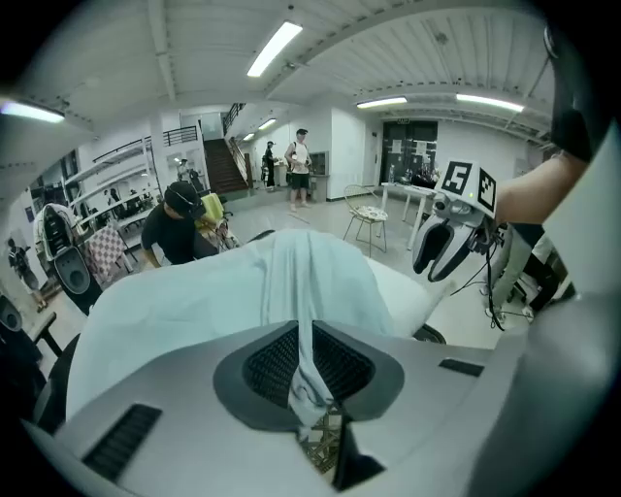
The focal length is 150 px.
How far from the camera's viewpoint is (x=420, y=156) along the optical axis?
11.640 ft

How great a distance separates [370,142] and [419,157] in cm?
171.3

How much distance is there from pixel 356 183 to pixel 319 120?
214.3 centimetres

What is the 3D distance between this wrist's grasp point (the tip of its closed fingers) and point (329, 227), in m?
2.340

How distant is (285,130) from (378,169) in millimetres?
3578

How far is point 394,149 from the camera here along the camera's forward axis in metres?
4.105

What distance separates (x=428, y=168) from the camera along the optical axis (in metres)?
2.032

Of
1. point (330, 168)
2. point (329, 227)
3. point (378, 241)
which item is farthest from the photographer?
point (330, 168)

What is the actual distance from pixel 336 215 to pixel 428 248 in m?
2.807

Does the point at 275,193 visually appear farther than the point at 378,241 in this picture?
Yes

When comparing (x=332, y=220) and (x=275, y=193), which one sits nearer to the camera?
(x=332, y=220)

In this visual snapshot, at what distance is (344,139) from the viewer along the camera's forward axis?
328.9 centimetres

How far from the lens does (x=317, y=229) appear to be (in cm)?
233.2

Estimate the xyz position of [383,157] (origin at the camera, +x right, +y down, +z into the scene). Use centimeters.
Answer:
(284.4, -338.4, 454.0)

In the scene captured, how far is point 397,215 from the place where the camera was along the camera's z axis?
2.893 meters

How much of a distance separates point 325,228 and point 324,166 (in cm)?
214.4

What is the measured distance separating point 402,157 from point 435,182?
342.6 centimetres

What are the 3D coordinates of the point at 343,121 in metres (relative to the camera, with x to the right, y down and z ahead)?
(0.956, -3.290, 3.015)

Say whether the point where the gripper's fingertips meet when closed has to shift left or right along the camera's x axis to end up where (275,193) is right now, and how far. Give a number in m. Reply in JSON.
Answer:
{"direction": "left", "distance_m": 0.905}

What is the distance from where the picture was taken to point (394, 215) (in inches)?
115.40

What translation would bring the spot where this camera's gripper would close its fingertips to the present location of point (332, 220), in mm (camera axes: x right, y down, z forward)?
(463, -576, 2558)

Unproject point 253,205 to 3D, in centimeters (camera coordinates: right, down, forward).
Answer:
(-141.7, -116.3, 368.7)

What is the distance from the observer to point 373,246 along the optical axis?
6.060 ft

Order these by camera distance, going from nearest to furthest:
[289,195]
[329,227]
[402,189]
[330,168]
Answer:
[402,189]
[329,227]
[330,168]
[289,195]

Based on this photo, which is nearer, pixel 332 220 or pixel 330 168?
pixel 332 220

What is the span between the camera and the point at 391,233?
2.174m
